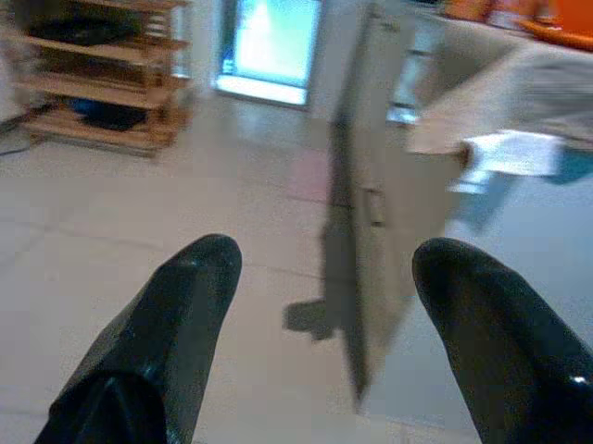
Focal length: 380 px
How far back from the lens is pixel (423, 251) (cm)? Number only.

10.1

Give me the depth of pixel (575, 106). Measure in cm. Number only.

42.8

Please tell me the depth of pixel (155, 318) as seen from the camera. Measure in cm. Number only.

6.3

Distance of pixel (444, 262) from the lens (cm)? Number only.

9.1

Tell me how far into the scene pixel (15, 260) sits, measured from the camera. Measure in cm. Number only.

100.8

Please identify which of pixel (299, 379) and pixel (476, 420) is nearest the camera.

pixel (476, 420)

